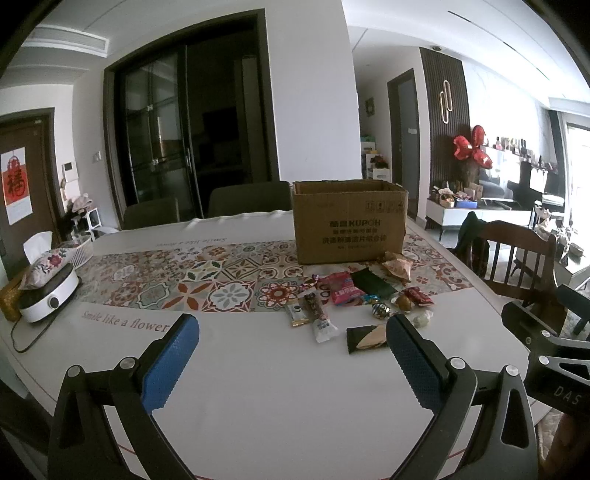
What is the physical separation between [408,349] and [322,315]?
9.25 inches

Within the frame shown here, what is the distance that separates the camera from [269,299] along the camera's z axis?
0.378 m

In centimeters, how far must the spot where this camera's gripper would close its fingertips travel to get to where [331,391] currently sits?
15.2

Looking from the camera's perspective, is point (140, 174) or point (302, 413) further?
point (140, 174)

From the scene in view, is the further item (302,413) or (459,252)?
(459,252)

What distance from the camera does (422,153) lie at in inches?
88.04

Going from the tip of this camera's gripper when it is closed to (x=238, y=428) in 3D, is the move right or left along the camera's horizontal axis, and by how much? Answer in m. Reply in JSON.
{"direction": "left", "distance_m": 0.055}

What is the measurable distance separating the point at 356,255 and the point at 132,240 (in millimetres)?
829

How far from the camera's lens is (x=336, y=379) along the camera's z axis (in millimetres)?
228

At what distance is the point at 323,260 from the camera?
0.464 metres

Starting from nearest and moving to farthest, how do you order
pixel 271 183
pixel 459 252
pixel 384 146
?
pixel 459 252 → pixel 271 183 → pixel 384 146

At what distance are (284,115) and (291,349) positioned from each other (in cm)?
149.6

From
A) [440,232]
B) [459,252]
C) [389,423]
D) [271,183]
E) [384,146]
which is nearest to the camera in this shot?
[389,423]

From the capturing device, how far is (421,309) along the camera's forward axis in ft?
1.011

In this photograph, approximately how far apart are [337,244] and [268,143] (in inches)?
49.61

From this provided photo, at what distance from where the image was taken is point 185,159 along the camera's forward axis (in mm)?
1567

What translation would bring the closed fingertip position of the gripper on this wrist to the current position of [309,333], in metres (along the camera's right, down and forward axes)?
(0.024, 0.079, 0.170)

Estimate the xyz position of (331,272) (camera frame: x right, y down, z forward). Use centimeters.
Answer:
(7.6, 4.2, 43.8)

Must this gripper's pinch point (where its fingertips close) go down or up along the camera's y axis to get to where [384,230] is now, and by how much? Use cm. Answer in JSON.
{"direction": "up", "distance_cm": 7.5}

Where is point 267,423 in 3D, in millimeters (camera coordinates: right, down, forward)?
(-25, 176, 182)

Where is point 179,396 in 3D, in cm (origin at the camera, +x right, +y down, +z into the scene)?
(-13.5, 17.4, 20.6)

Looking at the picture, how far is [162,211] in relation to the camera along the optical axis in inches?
35.91

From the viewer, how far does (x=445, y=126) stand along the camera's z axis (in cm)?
187.2

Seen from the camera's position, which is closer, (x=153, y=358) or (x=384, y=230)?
(x=153, y=358)

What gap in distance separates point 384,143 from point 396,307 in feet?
12.673

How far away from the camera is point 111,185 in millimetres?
1516

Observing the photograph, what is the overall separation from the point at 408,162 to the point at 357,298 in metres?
3.259
